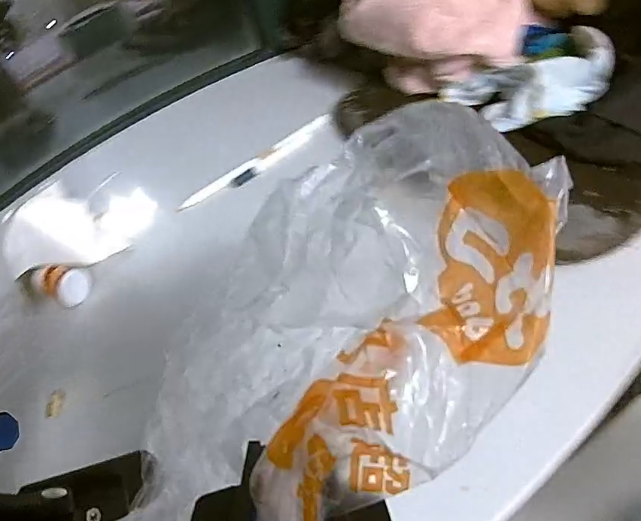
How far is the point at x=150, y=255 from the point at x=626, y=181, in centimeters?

52.9 centimeters

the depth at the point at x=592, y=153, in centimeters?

42.1 centimeters

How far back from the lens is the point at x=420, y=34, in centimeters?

47.9 centimeters

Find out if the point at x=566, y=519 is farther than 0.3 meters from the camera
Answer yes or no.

yes

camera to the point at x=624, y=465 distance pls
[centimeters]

44.1 centimeters

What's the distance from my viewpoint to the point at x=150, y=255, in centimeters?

49.4 centimeters

